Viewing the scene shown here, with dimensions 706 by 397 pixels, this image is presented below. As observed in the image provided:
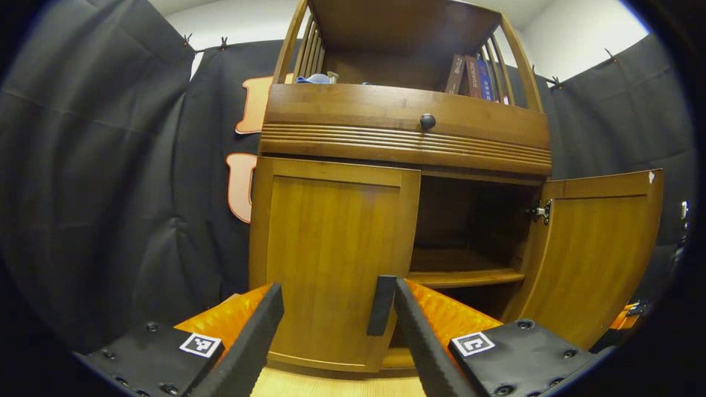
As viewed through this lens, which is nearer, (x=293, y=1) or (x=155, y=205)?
(x=155, y=205)

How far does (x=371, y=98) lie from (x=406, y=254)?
12.35 inches

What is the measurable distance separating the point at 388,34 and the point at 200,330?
3.095ft

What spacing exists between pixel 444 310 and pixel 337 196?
0.981ft

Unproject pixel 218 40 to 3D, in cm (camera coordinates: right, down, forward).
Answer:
(-77.7, -102.7, 92.6)

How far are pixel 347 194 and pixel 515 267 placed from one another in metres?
0.42

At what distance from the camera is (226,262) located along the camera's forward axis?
99.1 centimetres

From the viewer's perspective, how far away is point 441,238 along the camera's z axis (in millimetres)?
724

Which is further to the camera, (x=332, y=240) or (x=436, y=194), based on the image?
(x=436, y=194)

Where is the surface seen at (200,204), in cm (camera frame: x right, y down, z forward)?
(-70.7, 4.8, 95.2)

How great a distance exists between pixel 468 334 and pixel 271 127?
42.6 cm

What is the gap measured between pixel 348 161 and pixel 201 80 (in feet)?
3.70

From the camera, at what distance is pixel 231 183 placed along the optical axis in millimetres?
924

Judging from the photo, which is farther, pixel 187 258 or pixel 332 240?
pixel 187 258

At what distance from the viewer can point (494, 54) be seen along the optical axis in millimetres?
565

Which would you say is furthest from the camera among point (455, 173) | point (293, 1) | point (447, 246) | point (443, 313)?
point (293, 1)

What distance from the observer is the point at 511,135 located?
0.37m

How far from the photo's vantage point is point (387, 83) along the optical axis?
779 millimetres

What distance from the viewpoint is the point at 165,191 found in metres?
0.81

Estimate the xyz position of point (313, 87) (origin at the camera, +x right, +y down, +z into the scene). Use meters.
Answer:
(-0.072, -0.233, 0.393)

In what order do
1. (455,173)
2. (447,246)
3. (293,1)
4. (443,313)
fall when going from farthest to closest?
(293,1), (447,246), (455,173), (443,313)

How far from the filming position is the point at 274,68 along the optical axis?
3.055 feet

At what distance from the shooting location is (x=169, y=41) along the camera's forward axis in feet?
2.06
